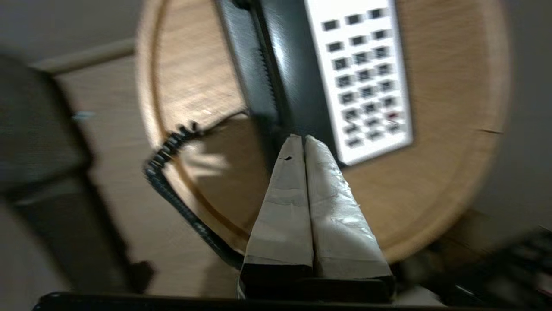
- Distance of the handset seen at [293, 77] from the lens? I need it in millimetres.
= 240
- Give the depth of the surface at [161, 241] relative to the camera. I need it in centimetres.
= 83.5
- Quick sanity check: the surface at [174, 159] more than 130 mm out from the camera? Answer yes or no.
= Yes
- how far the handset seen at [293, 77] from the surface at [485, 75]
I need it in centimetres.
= 26.3
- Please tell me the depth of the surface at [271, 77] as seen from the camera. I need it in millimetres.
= 245
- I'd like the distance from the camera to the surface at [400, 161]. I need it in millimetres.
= 331
